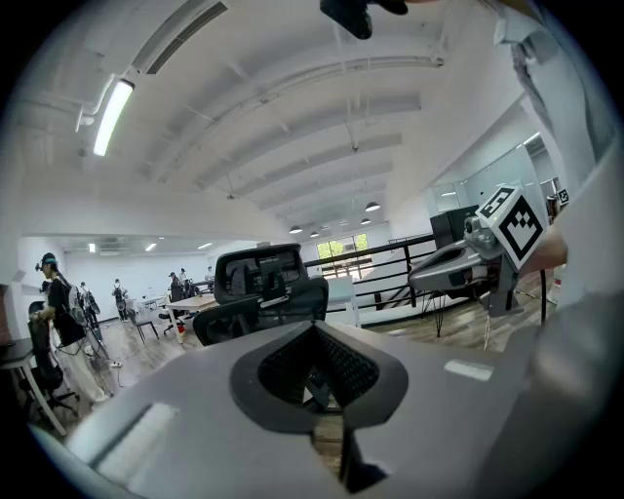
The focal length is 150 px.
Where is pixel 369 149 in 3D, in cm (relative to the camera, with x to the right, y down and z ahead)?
(150.0, -263.1, 328.1)

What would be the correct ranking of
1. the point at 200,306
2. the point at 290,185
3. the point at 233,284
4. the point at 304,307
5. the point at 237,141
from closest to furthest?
the point at 233,284
the point at 304,307
the point at 200,306
the point at 237,141
the point at 290,185

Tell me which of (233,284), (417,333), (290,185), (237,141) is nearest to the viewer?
(233,284)

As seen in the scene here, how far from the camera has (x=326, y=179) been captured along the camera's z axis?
14.938 ft

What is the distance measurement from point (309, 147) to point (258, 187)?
6.067ft

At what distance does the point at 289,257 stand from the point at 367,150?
4.14m

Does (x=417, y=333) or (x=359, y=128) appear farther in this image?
(x=359, y=128)

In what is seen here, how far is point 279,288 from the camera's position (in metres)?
0.42

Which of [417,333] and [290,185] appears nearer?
[417,333]

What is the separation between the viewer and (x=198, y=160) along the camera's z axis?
2316 mm

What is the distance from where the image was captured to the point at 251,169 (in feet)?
10.95

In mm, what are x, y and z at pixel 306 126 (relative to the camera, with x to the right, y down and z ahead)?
(-104, -2440, 2397)

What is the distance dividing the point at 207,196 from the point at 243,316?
4322 millimetres

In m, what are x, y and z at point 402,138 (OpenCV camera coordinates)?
(2.382, -2.928, 2.968)

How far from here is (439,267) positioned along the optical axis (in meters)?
0.16

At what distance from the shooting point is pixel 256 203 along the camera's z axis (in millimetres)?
5257

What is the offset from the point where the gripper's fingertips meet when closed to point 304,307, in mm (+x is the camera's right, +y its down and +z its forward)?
(-36, 169, 428)

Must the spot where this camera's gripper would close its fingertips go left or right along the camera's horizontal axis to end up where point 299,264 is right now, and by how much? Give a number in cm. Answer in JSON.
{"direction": "left", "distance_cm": 5.5}

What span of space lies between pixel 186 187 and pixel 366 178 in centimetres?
530.0

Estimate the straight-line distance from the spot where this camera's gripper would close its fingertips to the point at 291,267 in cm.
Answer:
43.5

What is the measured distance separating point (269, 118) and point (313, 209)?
12.877ft

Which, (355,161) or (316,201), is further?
(316,201)

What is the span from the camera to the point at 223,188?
3.63 m

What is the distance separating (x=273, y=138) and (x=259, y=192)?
216.6 cm

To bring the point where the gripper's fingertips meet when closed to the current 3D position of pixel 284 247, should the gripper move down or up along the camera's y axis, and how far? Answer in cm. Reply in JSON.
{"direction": "up", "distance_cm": 6.2}

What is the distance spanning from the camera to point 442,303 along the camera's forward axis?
144.6 cm

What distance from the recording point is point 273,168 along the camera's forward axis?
11.826ft
